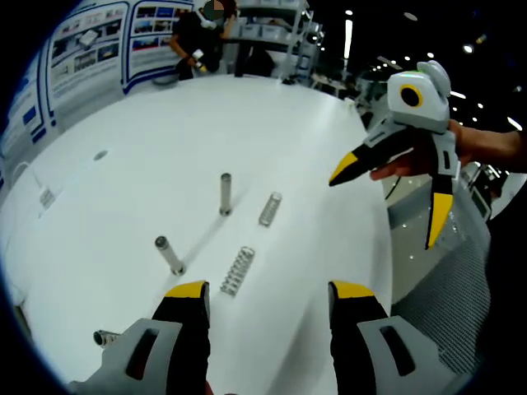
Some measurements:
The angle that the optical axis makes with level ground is 45°.
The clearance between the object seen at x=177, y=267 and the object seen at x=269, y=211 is 4 inches.
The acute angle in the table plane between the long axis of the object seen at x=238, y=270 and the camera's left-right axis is 69°.
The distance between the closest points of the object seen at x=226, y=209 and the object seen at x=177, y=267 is 3 inches.
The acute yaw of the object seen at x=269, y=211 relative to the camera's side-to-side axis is 69°.
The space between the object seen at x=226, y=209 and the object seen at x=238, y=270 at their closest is 2 inches.
